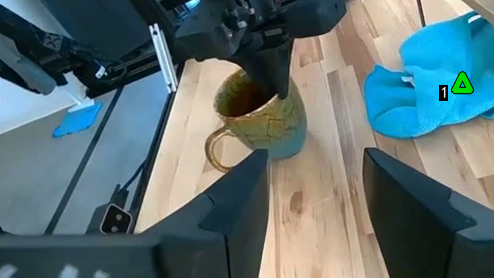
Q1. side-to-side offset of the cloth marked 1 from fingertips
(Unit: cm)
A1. My estimate is 19.8 centimeters to the right.

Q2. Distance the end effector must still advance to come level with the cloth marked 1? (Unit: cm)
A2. Around 30.1 centimeters to go.

